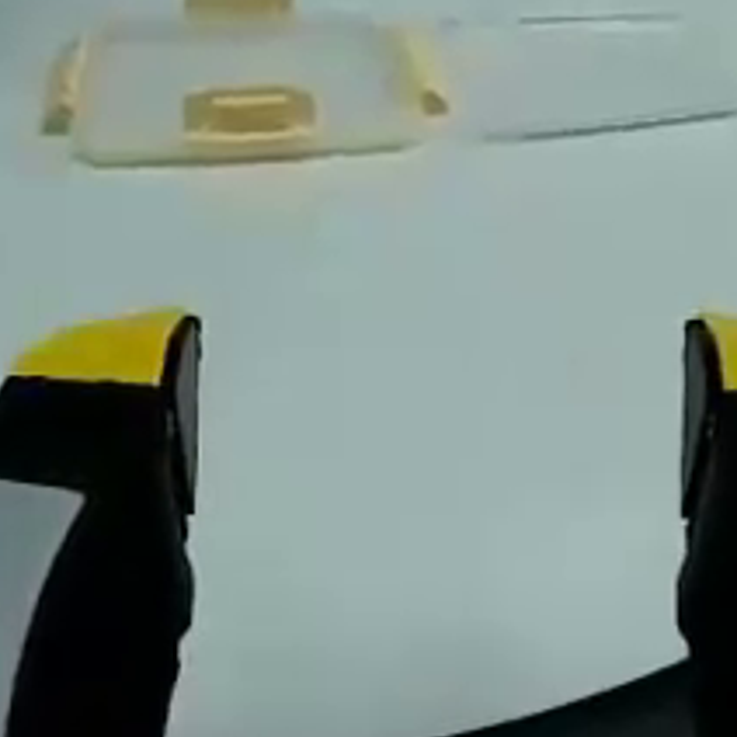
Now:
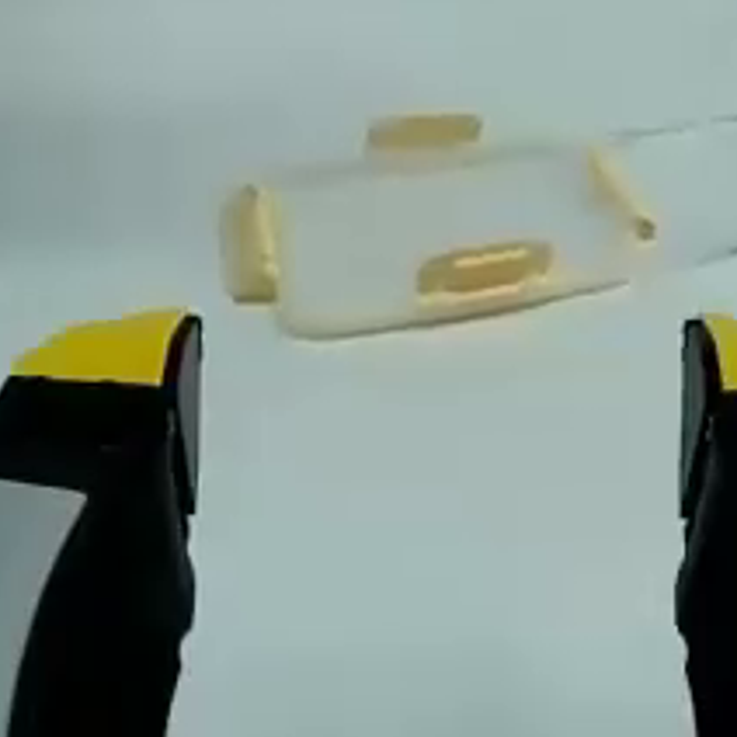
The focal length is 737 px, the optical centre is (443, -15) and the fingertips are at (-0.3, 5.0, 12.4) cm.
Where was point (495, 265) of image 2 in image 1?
[255, 108]
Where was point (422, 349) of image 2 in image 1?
[201, 184]
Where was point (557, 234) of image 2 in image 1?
[323, 89]
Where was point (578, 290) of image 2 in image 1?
[353, 147]
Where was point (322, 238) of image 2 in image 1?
[122, 83]
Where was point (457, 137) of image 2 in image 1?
[268, 7]
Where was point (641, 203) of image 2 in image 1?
[436, 80]
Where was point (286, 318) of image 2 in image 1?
[75, 147]
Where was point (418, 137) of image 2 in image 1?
[232, 4]
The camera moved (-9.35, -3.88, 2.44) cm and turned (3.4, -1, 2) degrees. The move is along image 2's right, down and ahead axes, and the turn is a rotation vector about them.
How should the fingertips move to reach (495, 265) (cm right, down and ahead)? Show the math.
In image 1: (255, 108)
Lens distortion: noticeable, but triangulation still works here
Corrected for the turn = (255, 108) rotated by (-3.4, 1, -2) degrees = (272, 159)
Shift in x = 272 - 495 = -223 px
Pixels from centre = 272 - 443 = -171 px
Depth = (focal length * move right - pixels from centre * move ahead) / shift = (737 * (-9.35) - (-171) * 2.44) / (-223) = (-6890.95 - (-417.24)) / (-223) = -6473.71 / (-223) = 29.0 cm
Right of the camera: about 2.1 cm
Down from the camera: about 11.7 cm
From the fingertips = (right, down, depth) - fingertips = (2.1, 11.7, 29.0) - (-0.3, 5.0, 12.4) = (2.4, 6.7, 16.6) cm
Is that point where the fingertips would close? no
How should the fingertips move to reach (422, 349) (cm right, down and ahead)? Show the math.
In image 1: (201, 184)
Lens distortion: too large to triangulate
Estimated depth: about 27.5 cm
Right of the camera: about -0.9 cm
Down from the camera: about 14.9 cm
From the fingertips = (right, down, depth) - fingertips = (-0.9, 14.9, 27.5) - (-0.3, 5.0, 12.4) = (-0.6, 9.9, 15.1) cm
Is that point where the fingertips would close? no
